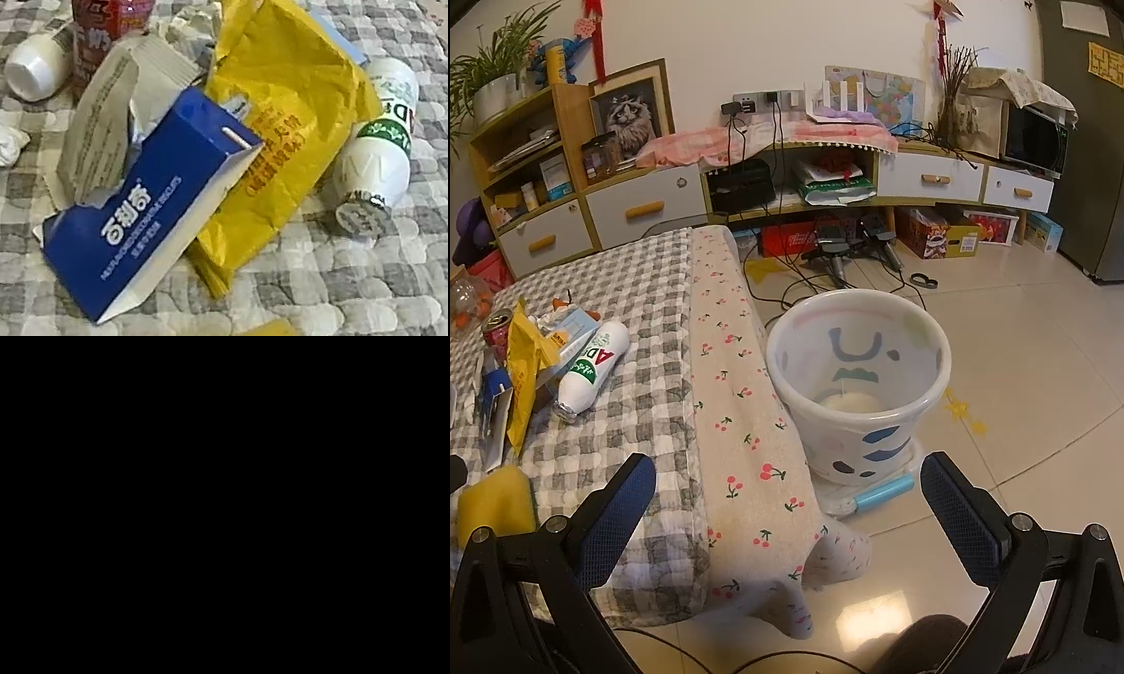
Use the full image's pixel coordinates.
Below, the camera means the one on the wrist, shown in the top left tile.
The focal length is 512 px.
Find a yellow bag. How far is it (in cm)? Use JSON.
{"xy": [292, 106], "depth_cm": 21.1}
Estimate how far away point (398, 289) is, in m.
0.23
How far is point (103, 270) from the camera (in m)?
0.21
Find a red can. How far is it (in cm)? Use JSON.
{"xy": [114, 2], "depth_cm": 23.3}
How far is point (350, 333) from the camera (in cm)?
21.2
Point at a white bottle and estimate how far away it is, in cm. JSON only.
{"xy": [380, 147], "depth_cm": 23.1}
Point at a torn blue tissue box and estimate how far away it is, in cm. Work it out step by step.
Pixel: (152, 213)
Endpoints: (66, 289), (239, 120)
Size in the image = sqrt((239 - 66)^2 + (289 - 120)^2) = 242 px
True size ≈ 10.3 cm
Distance from the camera = focal length * true size / size in the image = 512 * 10.3 / 242 = 21.8 cm
